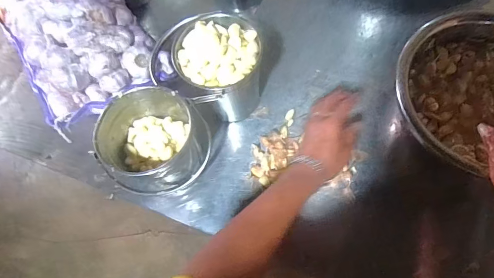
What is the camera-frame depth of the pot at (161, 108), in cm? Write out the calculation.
Edges: (92, 140), (211, 140)
Physical span parallel to the image plane ≈ 18.9 cm
Span in pixels = 211 - 92 = 119 px
Focal length ≈ 330 px
Distance from the camera = focal length × physical span / span in pixels = 330 × 18.9 / 119 = 52.4 cm
